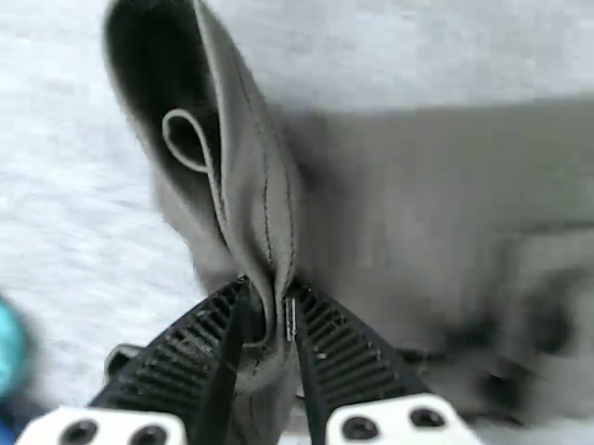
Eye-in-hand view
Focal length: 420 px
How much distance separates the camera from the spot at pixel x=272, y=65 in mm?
160 mm
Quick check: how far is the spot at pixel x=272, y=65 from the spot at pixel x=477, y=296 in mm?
121 mm
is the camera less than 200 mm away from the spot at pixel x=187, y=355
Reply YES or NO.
YES
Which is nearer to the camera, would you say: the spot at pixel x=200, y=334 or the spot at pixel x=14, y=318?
the spot at pixel x=200, y=334
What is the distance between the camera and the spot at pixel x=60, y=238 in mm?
177 mm
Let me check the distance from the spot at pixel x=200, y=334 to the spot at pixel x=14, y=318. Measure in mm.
126 mm
